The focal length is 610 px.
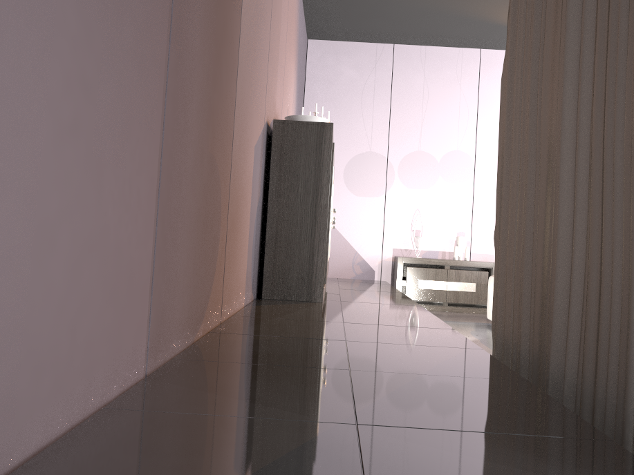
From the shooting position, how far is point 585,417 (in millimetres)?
1675

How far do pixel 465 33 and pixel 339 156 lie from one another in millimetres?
1907

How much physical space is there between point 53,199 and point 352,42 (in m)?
6.49

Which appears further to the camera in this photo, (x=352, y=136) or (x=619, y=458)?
(x=352, y=136)

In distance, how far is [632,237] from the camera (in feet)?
4.73

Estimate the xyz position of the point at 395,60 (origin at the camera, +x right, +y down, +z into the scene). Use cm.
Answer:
(90, -205, 699)

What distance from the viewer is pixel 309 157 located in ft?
12.0

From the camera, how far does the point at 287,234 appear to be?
365 cm

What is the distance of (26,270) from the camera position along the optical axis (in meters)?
0.89

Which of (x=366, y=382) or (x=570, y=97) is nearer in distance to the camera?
(x=366, y=382)

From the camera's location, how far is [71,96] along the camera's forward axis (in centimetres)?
100

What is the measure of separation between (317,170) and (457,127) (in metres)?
3.79

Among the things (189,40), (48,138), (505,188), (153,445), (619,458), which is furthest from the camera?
(505,188)

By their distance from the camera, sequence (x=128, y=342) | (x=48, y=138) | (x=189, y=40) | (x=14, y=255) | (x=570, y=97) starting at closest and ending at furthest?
(x=14, y=255) → (x=48, y=138) → (x=128, y=342) → (x=189, y=40) → (x=570, y=97)

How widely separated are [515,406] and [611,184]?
0.65 m

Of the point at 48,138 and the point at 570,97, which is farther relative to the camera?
the point at 570,97

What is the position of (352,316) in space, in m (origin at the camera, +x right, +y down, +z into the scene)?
(0.17, 0.39, 3.00)

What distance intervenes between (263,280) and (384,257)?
3.50 metres

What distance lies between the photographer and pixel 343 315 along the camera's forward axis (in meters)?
3.04

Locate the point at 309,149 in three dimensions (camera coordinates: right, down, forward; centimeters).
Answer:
(-5, -53, 365)

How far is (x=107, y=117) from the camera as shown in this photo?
1.16 metres

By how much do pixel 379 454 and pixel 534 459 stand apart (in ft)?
0.89

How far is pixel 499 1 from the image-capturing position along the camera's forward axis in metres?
5.62
